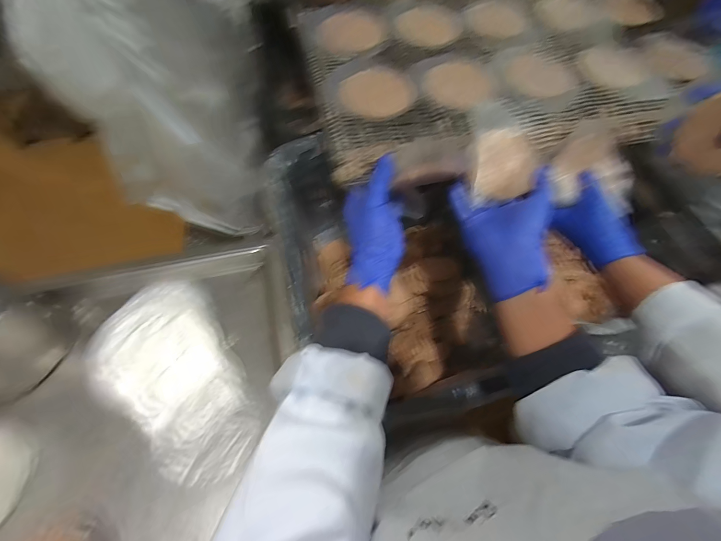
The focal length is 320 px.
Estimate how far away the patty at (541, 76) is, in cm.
43.7
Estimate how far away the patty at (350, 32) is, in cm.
45.7
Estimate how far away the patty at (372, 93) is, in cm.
40.3
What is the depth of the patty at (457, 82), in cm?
41.1
